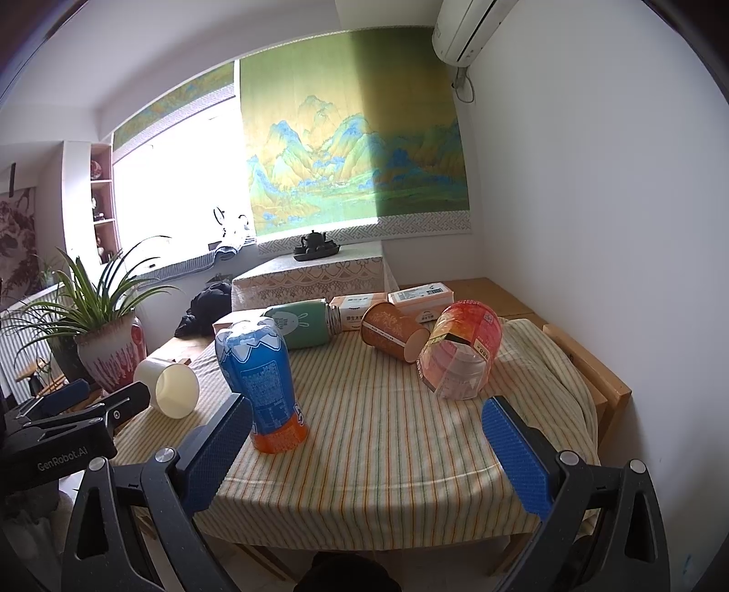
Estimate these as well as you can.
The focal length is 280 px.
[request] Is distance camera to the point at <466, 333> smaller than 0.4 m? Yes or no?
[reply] Yes
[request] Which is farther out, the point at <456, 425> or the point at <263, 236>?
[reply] The point at <263, 236>
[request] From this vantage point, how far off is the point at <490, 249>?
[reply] 1.7 m
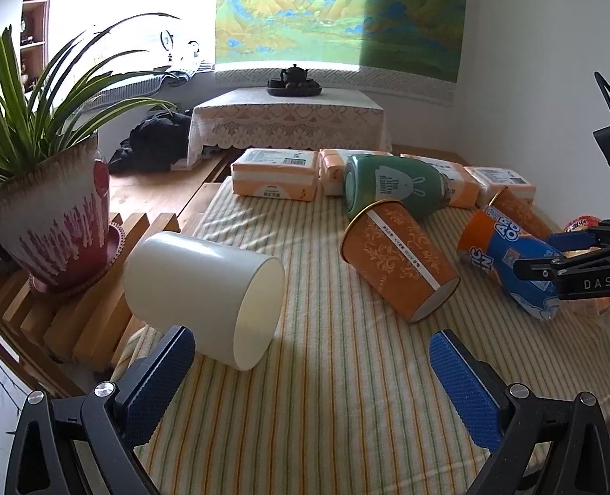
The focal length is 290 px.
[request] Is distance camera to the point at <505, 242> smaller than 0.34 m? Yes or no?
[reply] Yes
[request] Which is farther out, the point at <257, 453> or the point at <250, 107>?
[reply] The point at <250, 107>
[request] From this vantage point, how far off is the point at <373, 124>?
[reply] 0.9 m
